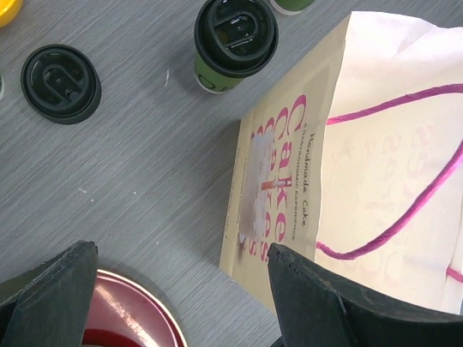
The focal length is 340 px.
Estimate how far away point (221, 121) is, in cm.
45.9
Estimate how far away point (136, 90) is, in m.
0.444
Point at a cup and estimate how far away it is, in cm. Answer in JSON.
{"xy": [235, 30], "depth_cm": 33.8}
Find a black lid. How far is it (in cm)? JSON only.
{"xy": [60, 80], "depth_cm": 39.0}
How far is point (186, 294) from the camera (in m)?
0.456
